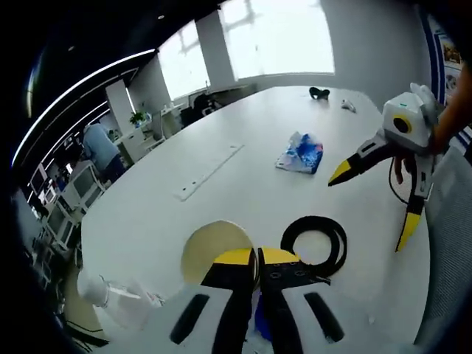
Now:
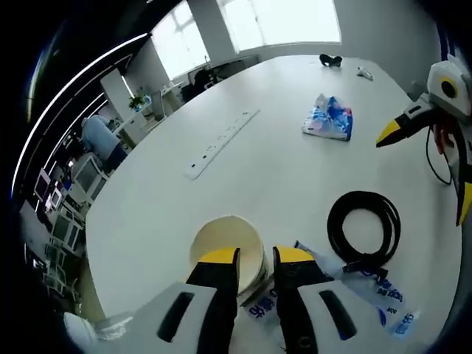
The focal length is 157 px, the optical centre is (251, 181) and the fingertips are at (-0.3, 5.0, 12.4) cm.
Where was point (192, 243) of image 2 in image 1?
[182, 252]
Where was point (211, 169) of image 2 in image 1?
[198, 194]
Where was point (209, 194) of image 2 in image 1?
[194, 213]
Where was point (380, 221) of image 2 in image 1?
[329, 239]
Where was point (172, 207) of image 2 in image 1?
[164, 222]
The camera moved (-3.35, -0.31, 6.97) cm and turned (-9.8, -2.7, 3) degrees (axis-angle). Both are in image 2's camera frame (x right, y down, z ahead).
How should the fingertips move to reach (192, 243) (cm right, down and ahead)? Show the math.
Same point in image 1: (182, 252)
Lens distortion: too large to triangulate
Estimated depth ≈ 13.3 cm
Right of the camera ≈ -5.5 cm
Down from the camera ≈ 5.8 cm
From the fingertips = (right, down, depth) − fingertips = (-5.5, 5.8, 13.3) − (-0.3, 5.0, 12.4) = (-5.2, 0.8, 0.9) cm
Would closing now pinch that exact spot? no
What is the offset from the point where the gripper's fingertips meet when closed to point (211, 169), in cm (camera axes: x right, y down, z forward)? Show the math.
Same point in image 1: (198, 194)
Lens distortion: small
Corrected for the turn = (198, 194) rotated by (9.8, 2.7, -3) degrees = (206, 170)
Shift in x = 206 − 211 = -5 px, too small to triangulate
Estimated depth ≈ 32.1 cm
Right of the camera ≈ -8.4 cm
Down from the camera ≈ -2.6 cm
From the fingertips = (right, down, depth) − fingertips = (-8.4, -2.6, 32.1) − (-0.3, 5.0, 12.4) = (-8.1, -7.6, 19.7) cm
Would closing now pinch that exact spot? no
